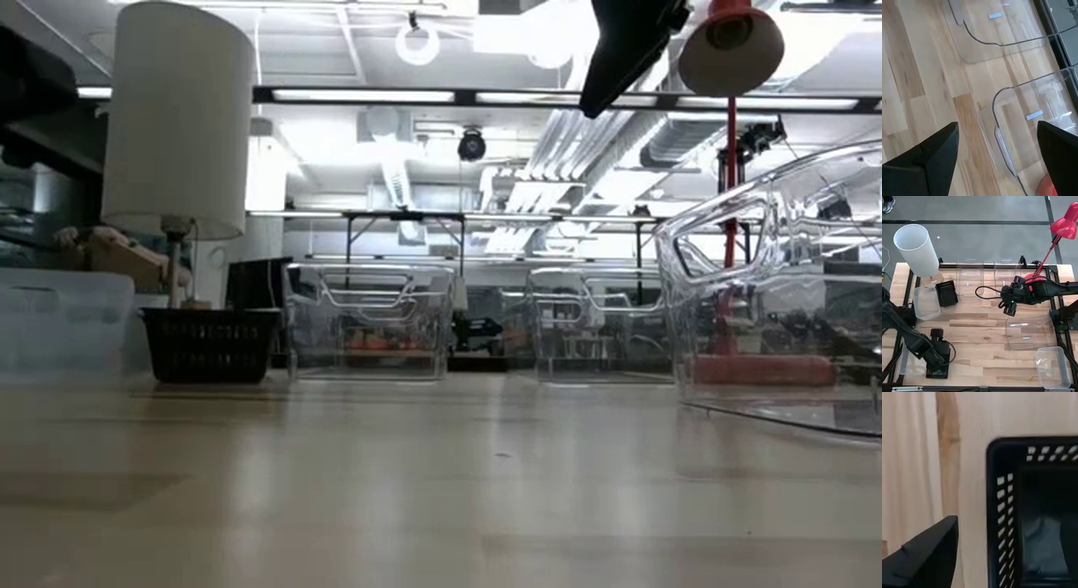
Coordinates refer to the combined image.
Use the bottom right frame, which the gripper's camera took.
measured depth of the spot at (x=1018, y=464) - 0.165 meters
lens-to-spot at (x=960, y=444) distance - 0.174 meters
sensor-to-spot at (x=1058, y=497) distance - 0.168 meters
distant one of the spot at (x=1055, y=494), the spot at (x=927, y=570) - the spot at (x=1055, y=494)
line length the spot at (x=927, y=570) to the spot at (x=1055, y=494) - 0.122 meters
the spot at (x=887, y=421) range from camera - 0.179 meters
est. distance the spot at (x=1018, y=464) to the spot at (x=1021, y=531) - 0.046 meters
